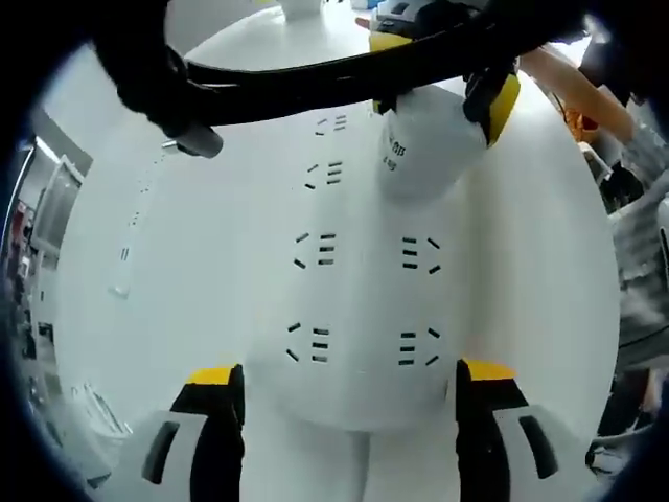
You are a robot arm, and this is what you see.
**What's the range from the camera to the spot at pixel 474,322, in metres?**
Its depth is about 0.123 meters.

**Of the spot at pixel 200,174 and the spot at pixel 179,369, is the latter farther from the camera?**
No

**How far is the spot at pixel 300,442 from where the picture was taken, in metres?**
I'd say 0.110 meters.

